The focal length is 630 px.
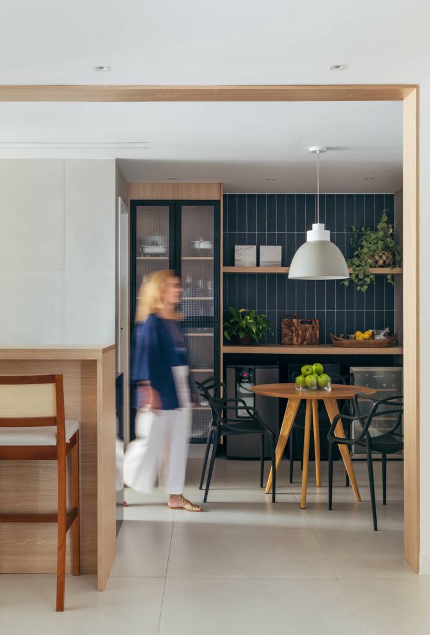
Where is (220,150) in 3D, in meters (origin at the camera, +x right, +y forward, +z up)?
(0.04, 4.92, 1.30)

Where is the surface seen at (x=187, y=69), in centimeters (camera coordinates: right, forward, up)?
(-13, 300, 118)

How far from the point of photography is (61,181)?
521cm

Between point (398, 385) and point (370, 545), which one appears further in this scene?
point (398, 385)

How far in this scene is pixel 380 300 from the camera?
6617 millimetres

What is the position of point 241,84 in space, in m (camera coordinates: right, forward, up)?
(0.13, 3.16, 1.16)

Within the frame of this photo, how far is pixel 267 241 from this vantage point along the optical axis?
6.61 meters

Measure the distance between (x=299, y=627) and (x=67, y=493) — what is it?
129 cm

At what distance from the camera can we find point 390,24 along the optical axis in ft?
8.52

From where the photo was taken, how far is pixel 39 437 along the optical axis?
2.75 metres

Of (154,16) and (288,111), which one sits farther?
(288,111)

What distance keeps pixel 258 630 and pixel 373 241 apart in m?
4.58

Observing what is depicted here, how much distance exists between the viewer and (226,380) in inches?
235

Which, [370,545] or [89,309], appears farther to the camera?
[89,309]

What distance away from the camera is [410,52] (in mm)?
2861

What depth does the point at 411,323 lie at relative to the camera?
3258mm

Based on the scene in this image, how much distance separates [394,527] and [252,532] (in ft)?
2.91

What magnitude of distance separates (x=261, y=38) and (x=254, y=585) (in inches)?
98.5

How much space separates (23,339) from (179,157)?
1.97 m

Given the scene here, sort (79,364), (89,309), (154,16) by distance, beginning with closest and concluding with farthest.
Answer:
1. (154,16)
2. (79,364)
3. (89,309)

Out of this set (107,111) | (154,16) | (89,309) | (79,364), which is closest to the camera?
(154,16)

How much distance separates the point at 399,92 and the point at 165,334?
201 cm

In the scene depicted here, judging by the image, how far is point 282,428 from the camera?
15.3ft
